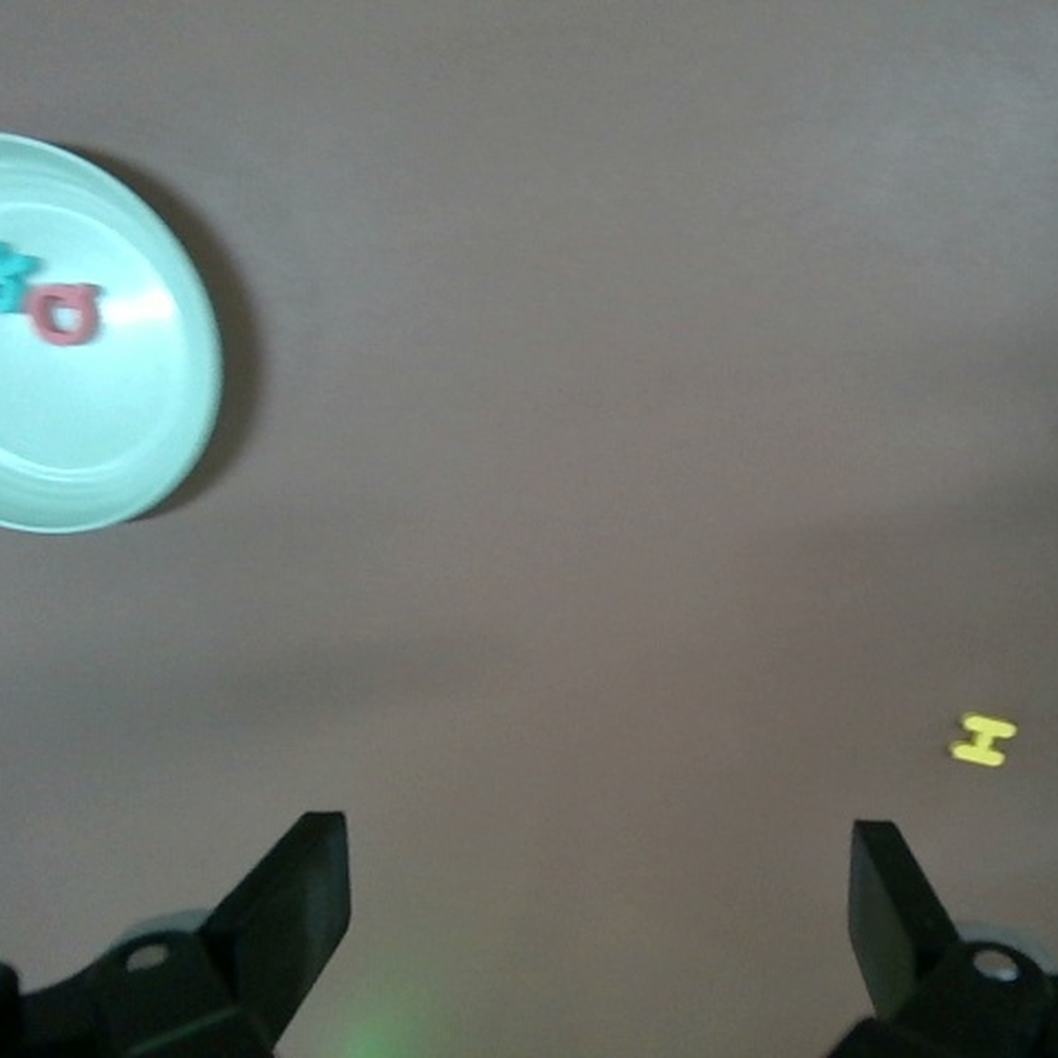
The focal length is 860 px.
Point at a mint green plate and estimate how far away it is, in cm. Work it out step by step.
Position in the image: (67, 439)
Edge pixels: (81, 159), (81, 530)
Span in the image = 530 − 159 = 371 px
Real span ≈ 18.8 cm
Distance from the camera = focal length × real span / span in the image = 860 × 18.8 / 371 = 43.6 cm
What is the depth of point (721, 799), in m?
0.545
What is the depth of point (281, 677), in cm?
51.1
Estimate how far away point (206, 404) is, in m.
0.440
